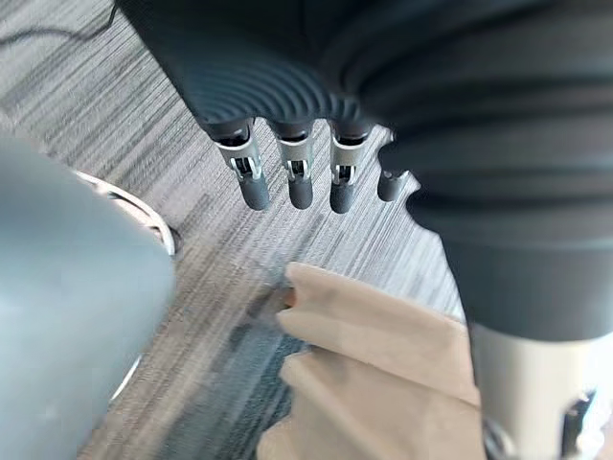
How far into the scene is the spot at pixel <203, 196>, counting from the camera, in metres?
0.618 metres
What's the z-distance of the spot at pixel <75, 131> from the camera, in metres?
0.541 metres
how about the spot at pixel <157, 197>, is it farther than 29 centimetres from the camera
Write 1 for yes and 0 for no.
1
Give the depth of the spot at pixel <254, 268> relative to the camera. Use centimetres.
64.7 centimetres
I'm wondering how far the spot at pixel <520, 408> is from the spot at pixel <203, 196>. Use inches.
25.0 inches
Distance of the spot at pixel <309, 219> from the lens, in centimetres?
71.9 centimetres
